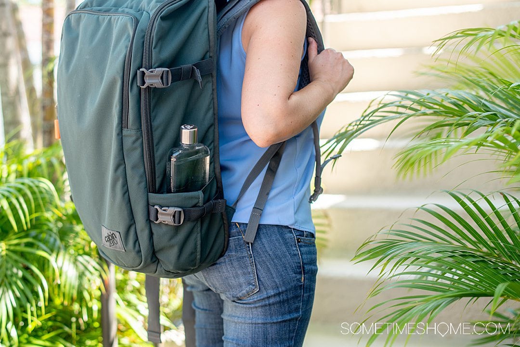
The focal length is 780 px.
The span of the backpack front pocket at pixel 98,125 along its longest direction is 0.46 metres.
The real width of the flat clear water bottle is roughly 0.07 metres.
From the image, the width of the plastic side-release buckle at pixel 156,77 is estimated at 0.03 metres.
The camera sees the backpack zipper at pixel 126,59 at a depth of 1.34 metres.
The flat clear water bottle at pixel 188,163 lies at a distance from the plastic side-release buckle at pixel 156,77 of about 0.16 metres.
